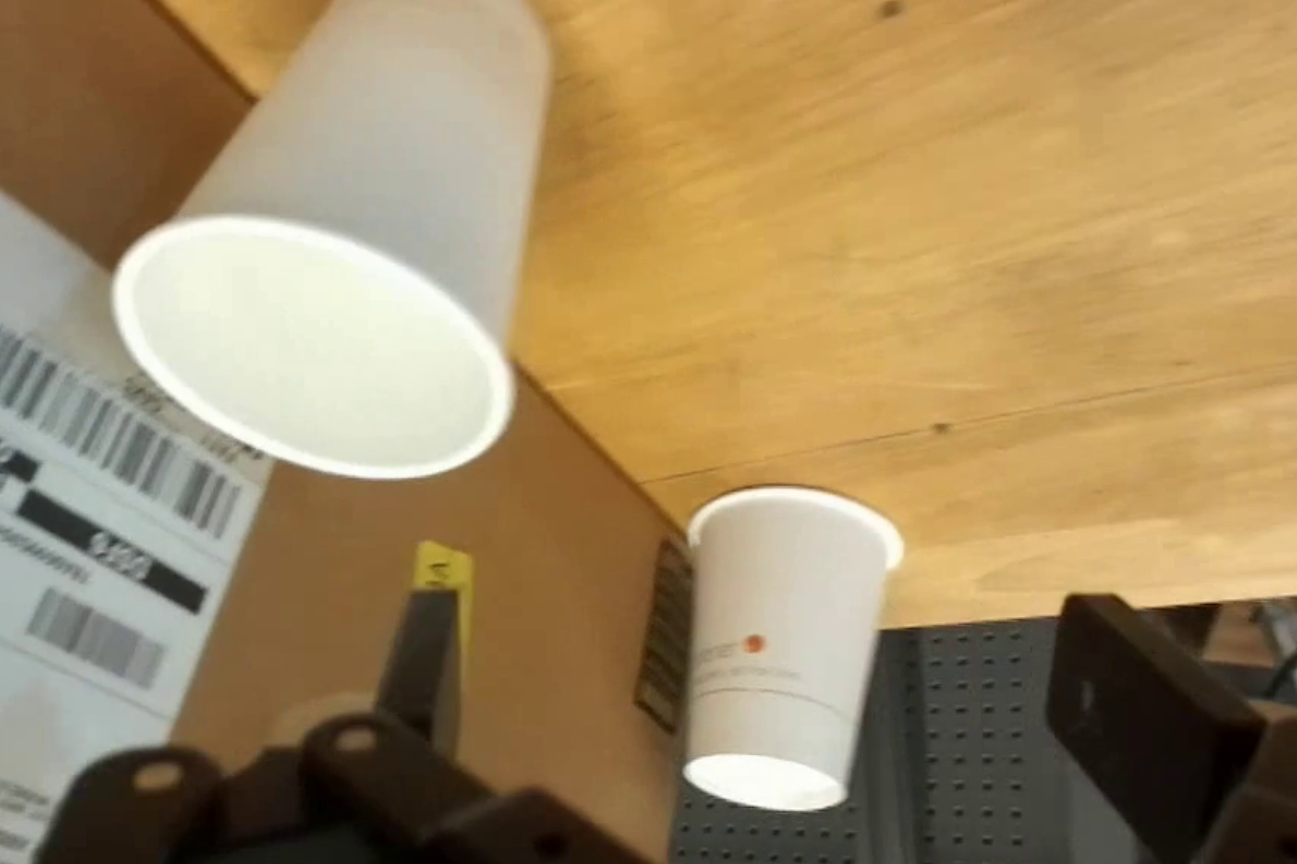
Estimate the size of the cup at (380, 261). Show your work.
True span ≈ 12.5 cm
Edges: (236, 438), (549, 54)
Apparent span = √((549 - 236)² + (438 - 54)²) = 495 px
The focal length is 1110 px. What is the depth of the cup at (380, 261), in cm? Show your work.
Distance = focal length × true span / apparent span = 1110 × 12.5 / 495 = 28.0 cm
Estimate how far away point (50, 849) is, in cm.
9.7
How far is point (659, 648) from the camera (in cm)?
45.4
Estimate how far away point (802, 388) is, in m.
0.39
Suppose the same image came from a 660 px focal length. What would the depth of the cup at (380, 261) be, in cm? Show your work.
Distance = focal length × true span / apparent span = 660 × 12.5 / 495 = 16.7 cm
